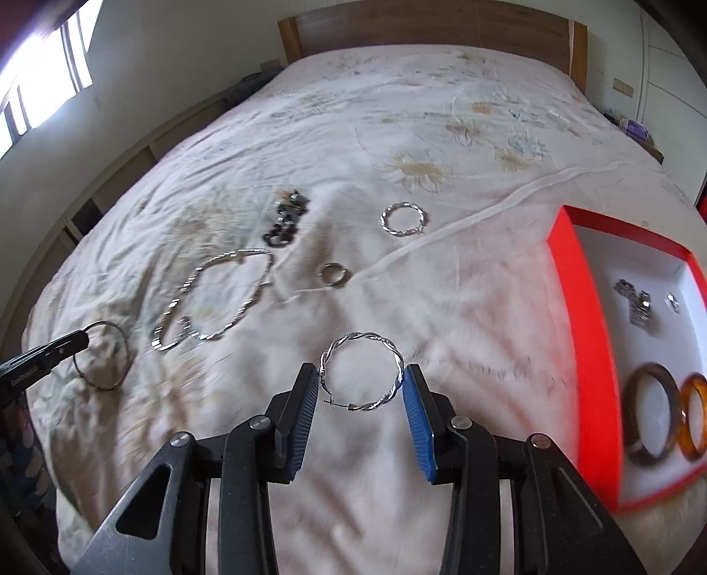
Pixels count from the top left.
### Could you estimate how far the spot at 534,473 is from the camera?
I'd say 5 centimetres.

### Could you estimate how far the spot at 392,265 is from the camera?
I'd say 20 centimetres.

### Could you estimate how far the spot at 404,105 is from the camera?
I'd say 43 centimetres.

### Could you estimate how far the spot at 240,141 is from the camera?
I'd say 44 centimetres.

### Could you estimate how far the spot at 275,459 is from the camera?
I'd say 6 centimetres.

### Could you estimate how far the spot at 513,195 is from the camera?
I'd say 22 centimetres.

